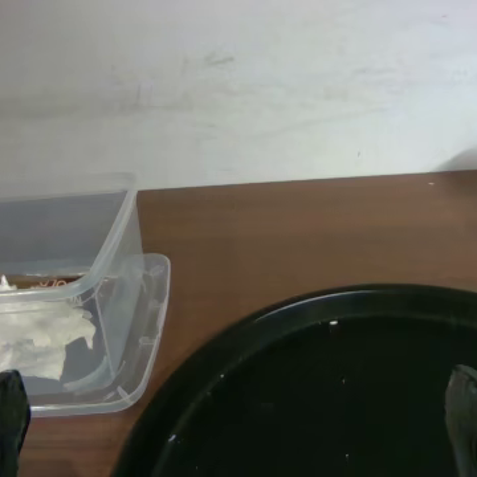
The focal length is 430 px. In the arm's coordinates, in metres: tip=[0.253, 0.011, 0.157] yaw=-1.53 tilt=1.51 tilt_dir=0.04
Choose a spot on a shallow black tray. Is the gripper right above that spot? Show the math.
Shallow black tray: at (305, 396)
Going straight down, the gripper lands: below the picture
Gap right in the picture ≈ 0.035 m
Gap up in the picture ≈ 0.136 m
Picture right, in the arm's axes = (cos(yaw), sin(yaw)) = (cos(-1.53), sin(-1.53)) = (0.041, -0.999)
Picture up, in the arm's axes = (-sin(yaw), cos(yaw)) = (0.999, 0.041)
Move = gap right × picture right + gap up × picture up = 0.035 × (0.041, -0.999) + 0.136 × (0.999, 0.041) = (0.137, -0.029) m
Goal = tip + move = (0.253, 0.011) + (0.137, -0.029) = (0.390, -0.018) m
Length of the move = √(0.137² + (-0.029)²) = 0.140 m
Lined up (within 0.02 m)? 0.140 ≥ 0.02, so no
